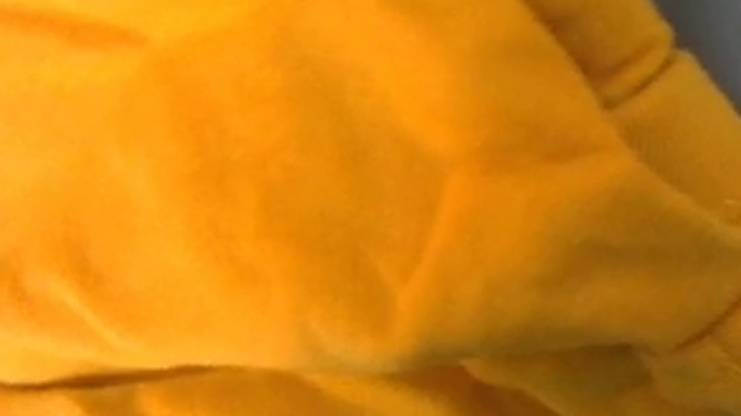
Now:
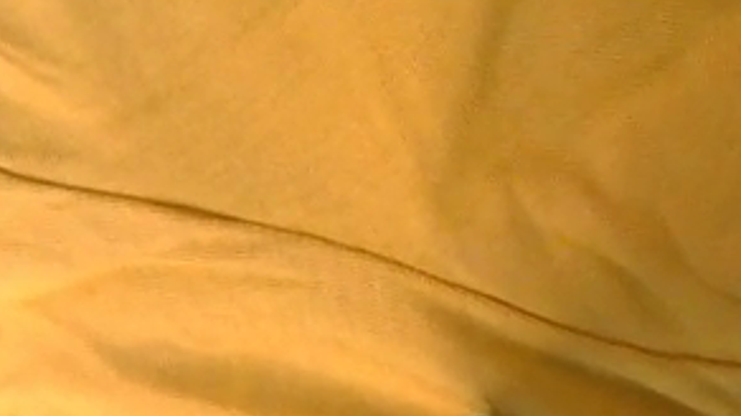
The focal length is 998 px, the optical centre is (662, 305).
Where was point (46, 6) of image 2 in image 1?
out of view
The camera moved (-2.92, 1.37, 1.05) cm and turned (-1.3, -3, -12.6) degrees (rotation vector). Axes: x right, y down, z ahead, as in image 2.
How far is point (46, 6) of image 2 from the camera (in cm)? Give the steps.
Match in image 1: out of view, so can't triangulate
Depth by eye ~ 12.9 cm
